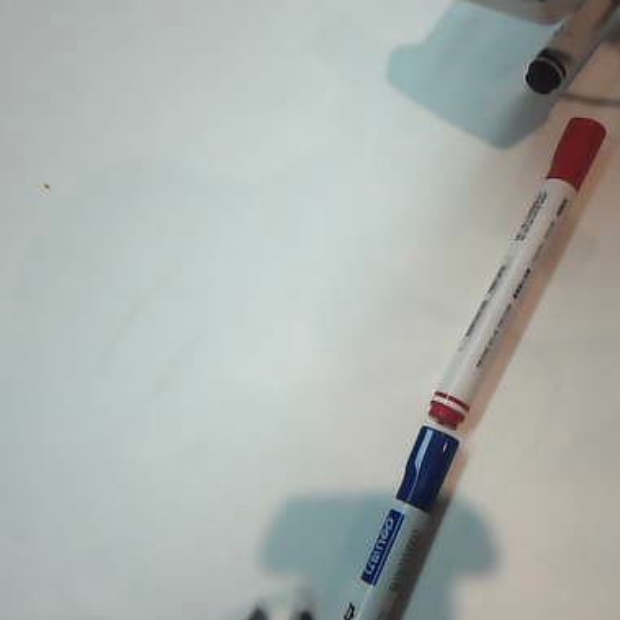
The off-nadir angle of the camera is 24 deg.
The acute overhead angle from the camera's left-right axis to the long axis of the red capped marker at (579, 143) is 60 deg.
